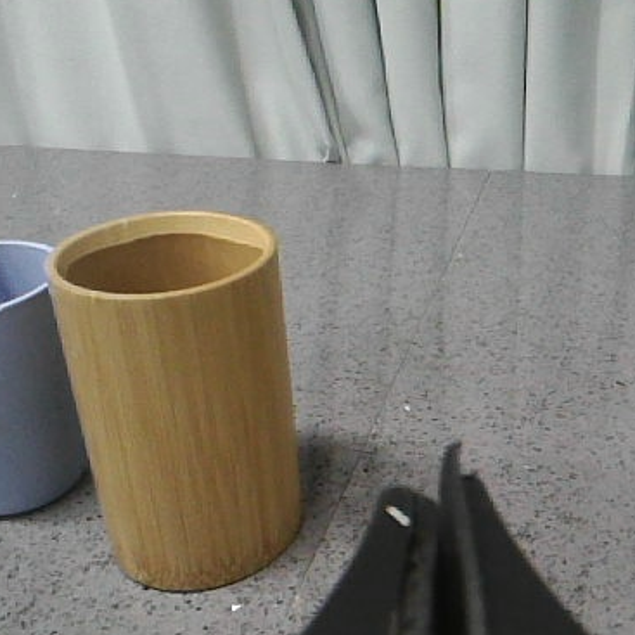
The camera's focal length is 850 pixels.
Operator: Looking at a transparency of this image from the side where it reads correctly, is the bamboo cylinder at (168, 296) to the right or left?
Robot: left
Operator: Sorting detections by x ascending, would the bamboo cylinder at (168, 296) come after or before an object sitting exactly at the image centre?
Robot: before
